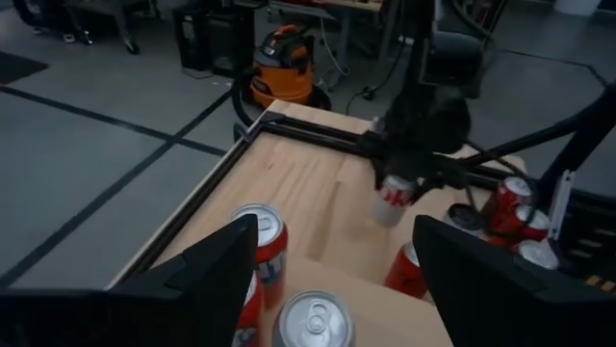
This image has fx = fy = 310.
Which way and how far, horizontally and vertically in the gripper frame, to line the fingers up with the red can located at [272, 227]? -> 0.046 m left / 0.092 m down.
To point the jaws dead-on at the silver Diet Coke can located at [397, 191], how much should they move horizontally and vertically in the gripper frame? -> 0.123 m right / 0.132 m down.
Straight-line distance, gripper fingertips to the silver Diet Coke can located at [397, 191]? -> 0.394 m.
